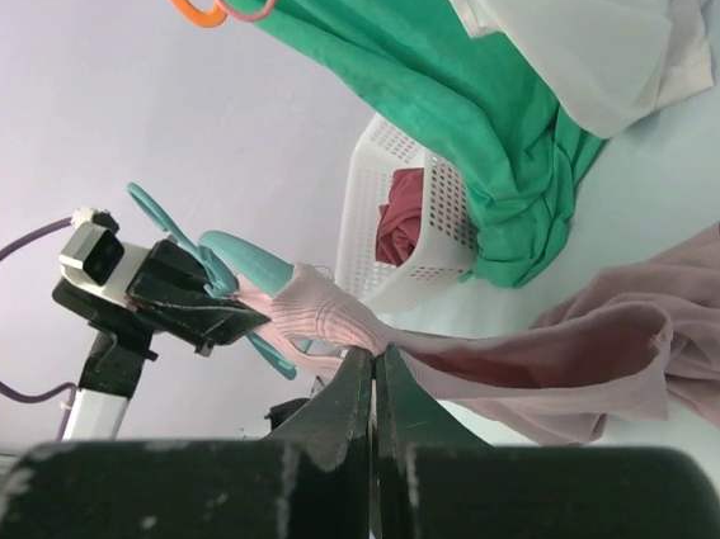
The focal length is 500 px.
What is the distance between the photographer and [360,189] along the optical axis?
84.1cm

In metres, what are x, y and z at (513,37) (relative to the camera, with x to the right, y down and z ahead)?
(0.104, -0.157, 0.333)

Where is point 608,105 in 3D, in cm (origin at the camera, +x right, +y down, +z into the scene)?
(20.0, -13.2, 39.1)

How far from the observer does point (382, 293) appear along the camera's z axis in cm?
61.7

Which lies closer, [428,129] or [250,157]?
[428,129]

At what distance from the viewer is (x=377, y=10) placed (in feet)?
1.34

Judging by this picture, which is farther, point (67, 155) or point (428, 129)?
point (67, 155)

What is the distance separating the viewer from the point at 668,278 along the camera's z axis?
35.1cm

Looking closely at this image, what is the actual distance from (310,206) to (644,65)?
0.64 metres

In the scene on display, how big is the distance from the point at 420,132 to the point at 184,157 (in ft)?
1.74

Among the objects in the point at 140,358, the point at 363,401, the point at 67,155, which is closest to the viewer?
the point at 363,401

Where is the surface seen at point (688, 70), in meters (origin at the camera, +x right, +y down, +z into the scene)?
(0.275, -0.167, 0.404)

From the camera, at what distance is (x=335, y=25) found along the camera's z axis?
412mm

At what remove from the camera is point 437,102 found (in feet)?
1.50

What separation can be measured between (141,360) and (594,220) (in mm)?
487

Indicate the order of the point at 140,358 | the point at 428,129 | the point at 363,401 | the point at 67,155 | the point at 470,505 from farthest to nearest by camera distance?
the point at 67,155, the point at 140,358, the point at 428,129, the point at 363,401, the point at 470,505

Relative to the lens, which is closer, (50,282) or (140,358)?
(140,358)

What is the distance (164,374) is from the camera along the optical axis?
91.5 cm

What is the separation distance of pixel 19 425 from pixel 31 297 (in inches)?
9.21

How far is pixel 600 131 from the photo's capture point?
15.86 inches

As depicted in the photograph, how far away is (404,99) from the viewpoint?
0.46 m

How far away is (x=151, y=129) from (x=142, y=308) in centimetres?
49.8

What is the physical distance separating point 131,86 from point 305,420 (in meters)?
0.88
